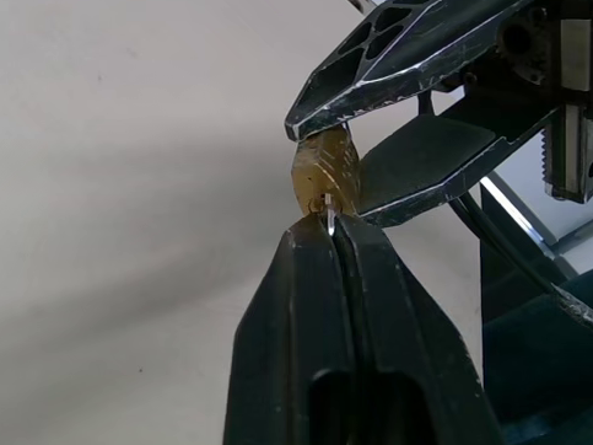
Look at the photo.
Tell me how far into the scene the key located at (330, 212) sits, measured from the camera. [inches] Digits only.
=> 3.9
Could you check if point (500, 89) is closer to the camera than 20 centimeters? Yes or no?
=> Yes
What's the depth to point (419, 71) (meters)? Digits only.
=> 0.099
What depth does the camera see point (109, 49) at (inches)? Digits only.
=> 11.6
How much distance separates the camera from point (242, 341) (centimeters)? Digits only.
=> 6.6
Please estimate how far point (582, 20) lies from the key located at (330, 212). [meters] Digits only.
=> 0.077
